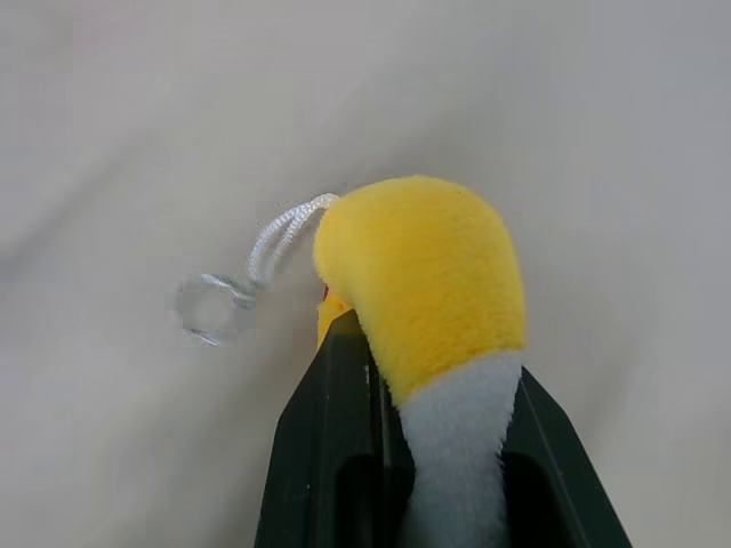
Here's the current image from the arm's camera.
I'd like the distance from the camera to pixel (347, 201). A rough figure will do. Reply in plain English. About 82 mm from the camera.
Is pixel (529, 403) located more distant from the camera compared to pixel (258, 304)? No.
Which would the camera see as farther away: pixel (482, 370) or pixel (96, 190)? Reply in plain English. Probably pixel (96, 190).
